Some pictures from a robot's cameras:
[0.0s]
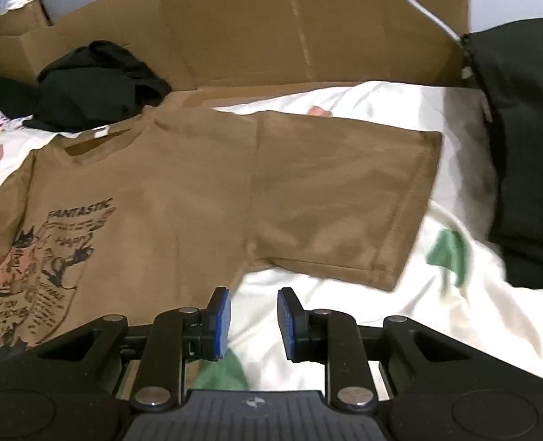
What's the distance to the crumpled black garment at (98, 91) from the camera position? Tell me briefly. About 20.5 inches from the camera.
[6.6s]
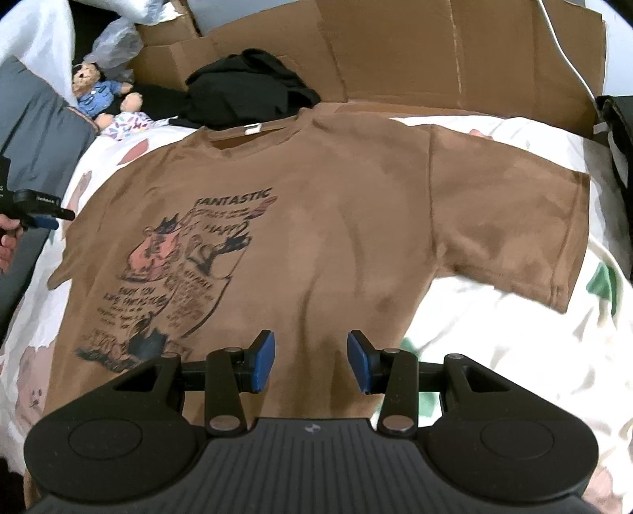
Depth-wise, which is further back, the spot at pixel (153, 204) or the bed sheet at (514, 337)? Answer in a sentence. The spot at pixel (153, 204) is deeper.
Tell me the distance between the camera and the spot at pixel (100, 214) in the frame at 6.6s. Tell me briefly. Estimated at 16.8 inches.
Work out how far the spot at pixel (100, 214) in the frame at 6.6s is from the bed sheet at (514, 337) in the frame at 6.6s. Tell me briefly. Approximately 24.1 inches.
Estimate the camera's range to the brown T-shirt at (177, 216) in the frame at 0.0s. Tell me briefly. Roughly 13.3 inches.
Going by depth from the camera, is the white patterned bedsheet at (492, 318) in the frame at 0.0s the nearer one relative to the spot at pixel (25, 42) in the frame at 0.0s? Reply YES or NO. YES
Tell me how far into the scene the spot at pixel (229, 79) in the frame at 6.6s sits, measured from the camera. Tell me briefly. 18.0 inches or so.
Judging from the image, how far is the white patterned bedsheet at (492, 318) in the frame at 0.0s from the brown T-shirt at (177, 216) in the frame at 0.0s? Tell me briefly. About 11.8 inches.
